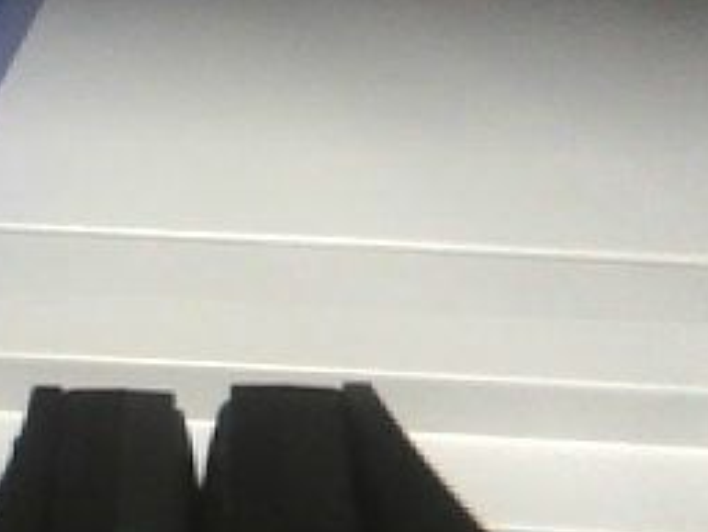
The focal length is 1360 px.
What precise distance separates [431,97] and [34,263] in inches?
5.35

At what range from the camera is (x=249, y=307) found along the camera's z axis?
0.812 feet

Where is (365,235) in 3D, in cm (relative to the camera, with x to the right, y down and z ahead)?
(0.2, -0.6, 27.6)

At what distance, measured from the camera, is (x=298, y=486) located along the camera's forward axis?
3.83 inches

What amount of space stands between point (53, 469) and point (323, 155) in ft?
0.729

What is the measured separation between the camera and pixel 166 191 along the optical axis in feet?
0.947

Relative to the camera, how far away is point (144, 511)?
0.094 m

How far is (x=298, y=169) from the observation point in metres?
0.306

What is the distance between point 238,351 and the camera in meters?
0.237

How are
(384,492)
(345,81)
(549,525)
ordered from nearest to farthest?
(384,492)
(549,525)
(345,81)

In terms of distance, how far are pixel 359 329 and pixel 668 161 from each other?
116mm

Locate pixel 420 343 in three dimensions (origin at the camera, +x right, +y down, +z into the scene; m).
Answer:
(0.011, 0.013, 0.239)

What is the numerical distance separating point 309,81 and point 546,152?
6.9cm

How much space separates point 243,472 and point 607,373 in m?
0.146

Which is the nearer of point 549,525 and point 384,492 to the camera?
point 384,492

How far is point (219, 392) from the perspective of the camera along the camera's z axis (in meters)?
0.235

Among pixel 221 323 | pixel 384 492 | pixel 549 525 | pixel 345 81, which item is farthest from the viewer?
pixel 345 81

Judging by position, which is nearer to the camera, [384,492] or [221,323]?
[384,492]

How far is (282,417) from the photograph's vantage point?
0.345 feet

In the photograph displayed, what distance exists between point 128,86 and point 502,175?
102 mm

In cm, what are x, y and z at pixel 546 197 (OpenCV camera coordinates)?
(4.2, -1.5, 30.4)

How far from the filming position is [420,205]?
29.4 cm

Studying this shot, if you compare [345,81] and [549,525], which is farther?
[345,81]
